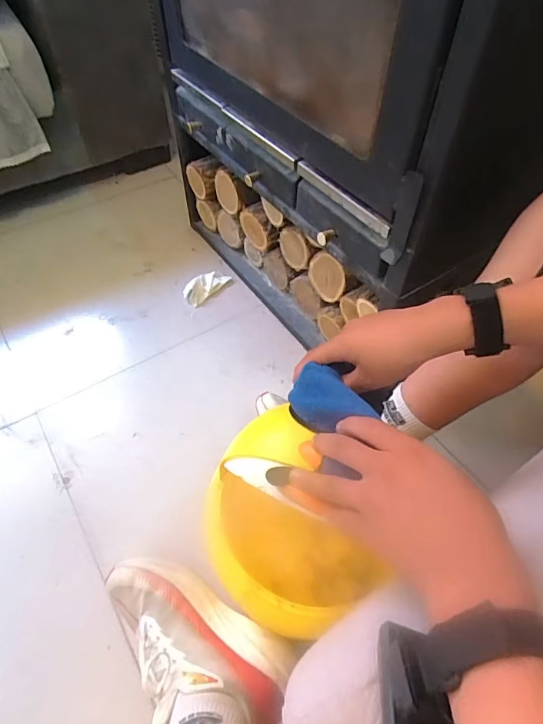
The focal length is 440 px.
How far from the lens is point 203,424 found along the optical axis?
829 millimetres

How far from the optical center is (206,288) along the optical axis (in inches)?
40.23

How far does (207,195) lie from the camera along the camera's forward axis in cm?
100.5

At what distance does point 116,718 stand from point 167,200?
1.15 metres

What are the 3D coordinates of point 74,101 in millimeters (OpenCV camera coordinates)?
(-482, -636, 1073)

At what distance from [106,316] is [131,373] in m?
0.16

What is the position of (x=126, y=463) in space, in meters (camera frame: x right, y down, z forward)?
(-0.254, 0.179, 0.769)

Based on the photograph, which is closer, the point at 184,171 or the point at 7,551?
the point at 7,551

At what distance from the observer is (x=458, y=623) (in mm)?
218

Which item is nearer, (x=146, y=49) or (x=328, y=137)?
(x=328, y=137)

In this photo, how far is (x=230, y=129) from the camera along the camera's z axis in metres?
0.77

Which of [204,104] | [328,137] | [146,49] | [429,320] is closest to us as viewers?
[429,320]

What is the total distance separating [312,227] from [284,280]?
0.26 metres

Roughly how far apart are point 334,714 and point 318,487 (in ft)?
0.47

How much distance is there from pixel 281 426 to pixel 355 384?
87 mm

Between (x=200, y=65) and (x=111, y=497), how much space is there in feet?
2.45

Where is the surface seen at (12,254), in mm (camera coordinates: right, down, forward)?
(-622, -258, 1055)

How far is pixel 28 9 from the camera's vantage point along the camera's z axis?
0.93 meters

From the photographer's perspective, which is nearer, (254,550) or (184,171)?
(254,550)

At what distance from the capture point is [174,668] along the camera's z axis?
0.51 meters

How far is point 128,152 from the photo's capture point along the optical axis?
4.014 ft

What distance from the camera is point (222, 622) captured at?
55.5 centimetres

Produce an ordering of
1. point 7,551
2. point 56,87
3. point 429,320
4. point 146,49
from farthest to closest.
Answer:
point 146,49
point 56,87
point 7,551
point 429,320
